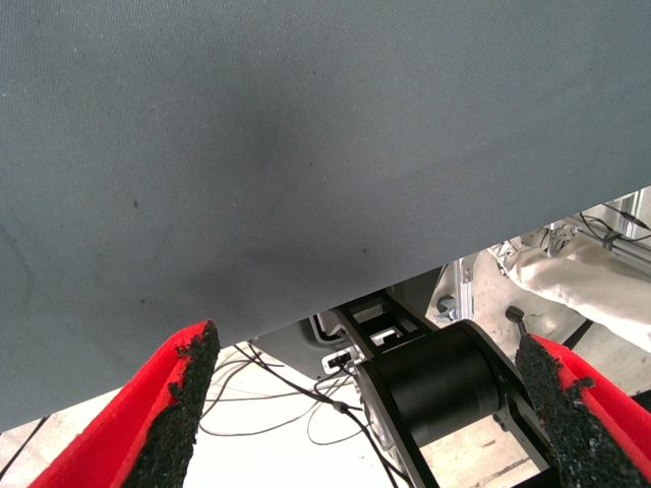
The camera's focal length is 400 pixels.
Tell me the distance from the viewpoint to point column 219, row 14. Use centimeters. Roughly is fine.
In this image, the depth of point column 219, row 14 is roughly 14 cm.

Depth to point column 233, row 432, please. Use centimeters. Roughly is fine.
The depth of point column 233, row 432 is 139 cm.

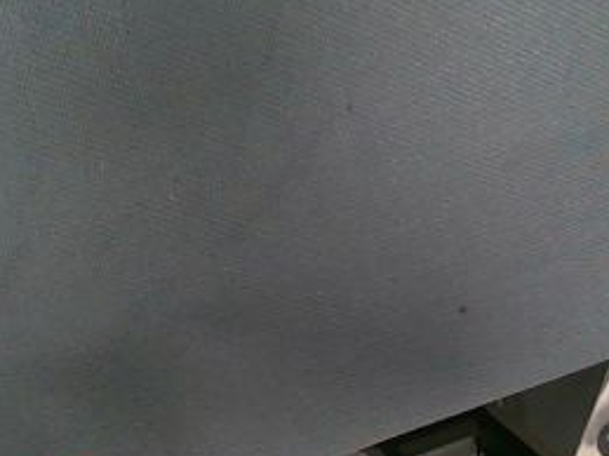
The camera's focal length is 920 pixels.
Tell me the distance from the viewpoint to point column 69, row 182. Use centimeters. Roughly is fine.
In this image, the depth of point column 69, row 182 is roughly 17 cm.

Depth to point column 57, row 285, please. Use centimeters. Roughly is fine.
The depth of point column 57, row 285 is 18 cm.

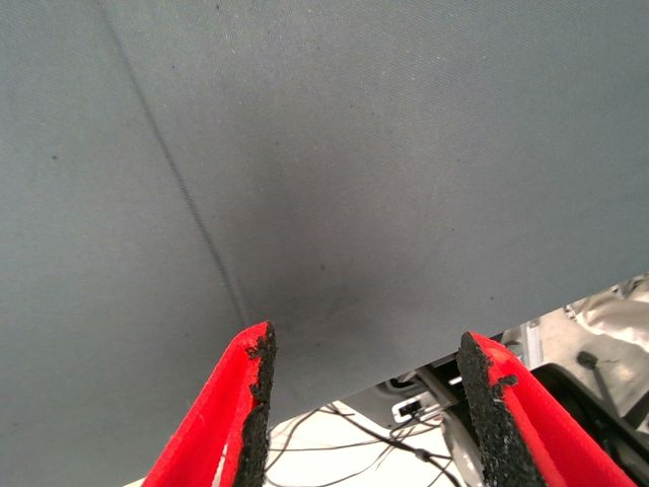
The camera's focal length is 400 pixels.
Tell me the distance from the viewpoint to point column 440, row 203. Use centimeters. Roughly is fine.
In this image, the depth of point column 440, row 203 is roughly 21 cm.

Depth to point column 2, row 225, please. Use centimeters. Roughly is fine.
The depth of point column 2, row 225 is 17 cm.

